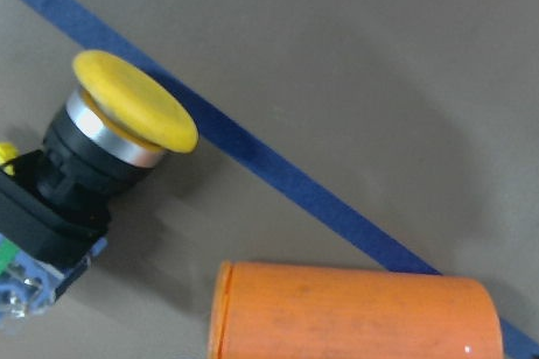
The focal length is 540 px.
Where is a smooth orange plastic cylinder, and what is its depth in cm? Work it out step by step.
Location: (315, 346)
Endpoints: (209, 340), (502, 356)
Apparent span = √((502 - 209)² + (356 - 340)²) = 293 px
True span ≈ 8.2 cm
Depth = focal length · true span / apparent span = 540 · 8.2 / 293 = 15.1 cm
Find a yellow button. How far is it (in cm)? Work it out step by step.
Location: (131, 98)
Endpoints: (75, 59), (195, 143)
Apparent span = √((195 - 75)² + (143 - 59)²) = 146 px
True span ≈ 3.8 cm
Depth = focal length · true span / apparent span = 540 · 3.8 / 146 = 14.1 cm
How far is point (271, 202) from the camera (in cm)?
18.1
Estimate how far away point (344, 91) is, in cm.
17.6
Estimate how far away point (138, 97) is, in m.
0.144
